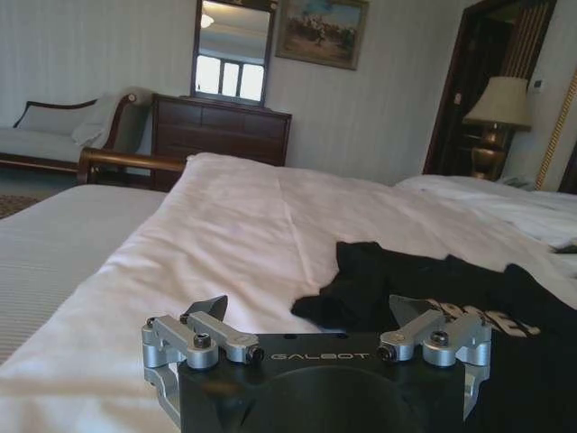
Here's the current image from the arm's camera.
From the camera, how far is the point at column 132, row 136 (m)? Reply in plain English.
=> 3.01m.
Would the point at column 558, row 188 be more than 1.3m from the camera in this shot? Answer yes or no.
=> Yes
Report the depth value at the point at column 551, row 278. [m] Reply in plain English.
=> It's 0.73m away.
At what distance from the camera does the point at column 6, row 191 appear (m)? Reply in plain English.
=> Its depth is about 2.60m.
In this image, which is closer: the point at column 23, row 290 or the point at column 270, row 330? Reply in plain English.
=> the point at column 270, row 330
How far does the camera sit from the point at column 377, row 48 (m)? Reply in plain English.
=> It's roughly 3.44m from the lens.
